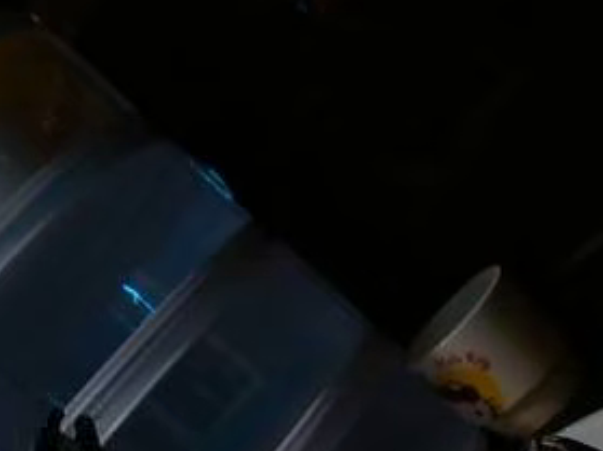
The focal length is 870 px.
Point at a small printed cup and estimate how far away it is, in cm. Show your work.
Pixel: (487, 352)
Edge pixels: (445, 307), (553, 415)
Size in the image = sqrt((553 - 445)^2 + (415 - 307)^2) = 153 px
Actual size: about 9.6 cm
Depth = focal length * actual size / size in the image = 870 * 9.6 / 153 = 54.6 cm
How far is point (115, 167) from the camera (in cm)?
51.2
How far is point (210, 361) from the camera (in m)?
0.507
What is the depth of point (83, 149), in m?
0.508
